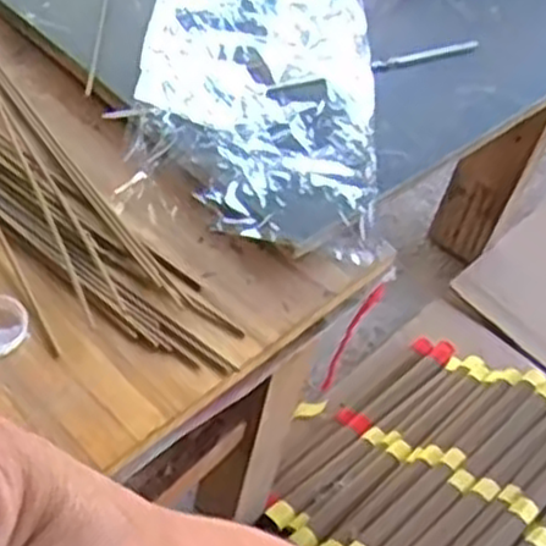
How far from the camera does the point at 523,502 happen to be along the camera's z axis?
0.802 m

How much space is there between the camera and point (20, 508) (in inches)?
6.67

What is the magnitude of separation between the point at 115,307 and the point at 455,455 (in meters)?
0.457

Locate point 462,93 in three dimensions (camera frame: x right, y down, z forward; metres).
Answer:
(0.149, -0.142, 0.706)

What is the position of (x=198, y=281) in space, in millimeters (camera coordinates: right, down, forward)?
(-46, 5, 547)

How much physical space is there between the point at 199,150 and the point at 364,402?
20.62 inches

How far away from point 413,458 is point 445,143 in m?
0.361

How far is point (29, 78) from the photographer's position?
25.32 inches

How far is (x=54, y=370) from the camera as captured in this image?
0.487m

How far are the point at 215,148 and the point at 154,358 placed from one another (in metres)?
0.157

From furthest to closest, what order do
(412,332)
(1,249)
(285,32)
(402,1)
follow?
(412,332), (402,1), (285,32), (1,249)

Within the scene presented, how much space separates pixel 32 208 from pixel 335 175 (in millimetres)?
201

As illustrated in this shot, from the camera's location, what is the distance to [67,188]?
22.50 inches

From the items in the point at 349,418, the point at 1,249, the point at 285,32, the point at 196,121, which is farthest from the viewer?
the point at 349,418

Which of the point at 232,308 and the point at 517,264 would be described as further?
the point at 517,264

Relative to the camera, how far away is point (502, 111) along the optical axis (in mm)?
694

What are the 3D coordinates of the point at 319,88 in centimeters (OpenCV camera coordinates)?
(3.4, -13.5, 64.7)

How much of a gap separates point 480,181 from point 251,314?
66.2 centimetres

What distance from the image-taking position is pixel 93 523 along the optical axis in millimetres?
178

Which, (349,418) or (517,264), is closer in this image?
(349,418)

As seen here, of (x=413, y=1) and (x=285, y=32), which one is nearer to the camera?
(x=285, y=32)

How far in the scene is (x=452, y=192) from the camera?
1161 mm

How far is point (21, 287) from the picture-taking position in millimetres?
518
